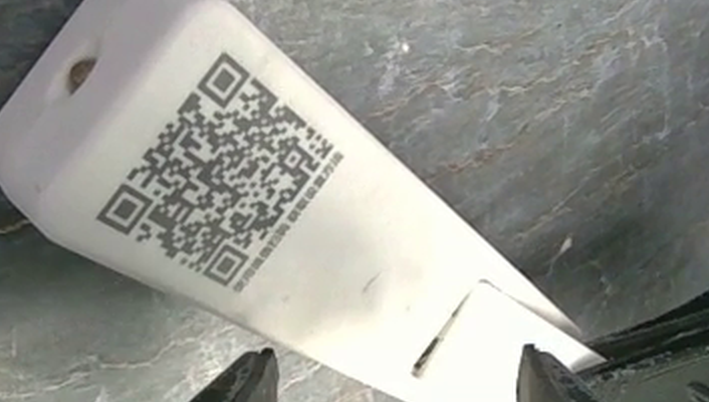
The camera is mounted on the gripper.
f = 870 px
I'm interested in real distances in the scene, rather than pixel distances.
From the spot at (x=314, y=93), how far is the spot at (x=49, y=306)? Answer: around 53 millimeters
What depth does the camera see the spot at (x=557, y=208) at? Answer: around 215 millimeters
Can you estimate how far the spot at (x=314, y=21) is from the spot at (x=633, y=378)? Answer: around 116 millimeters
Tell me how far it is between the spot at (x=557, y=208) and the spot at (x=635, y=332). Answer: around 36 millimeters
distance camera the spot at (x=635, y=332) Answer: around 209 millimeters
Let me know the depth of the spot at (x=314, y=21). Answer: around 139 millimeters
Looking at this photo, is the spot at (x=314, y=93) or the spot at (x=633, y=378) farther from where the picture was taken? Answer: the spot at (x=633, y=378)
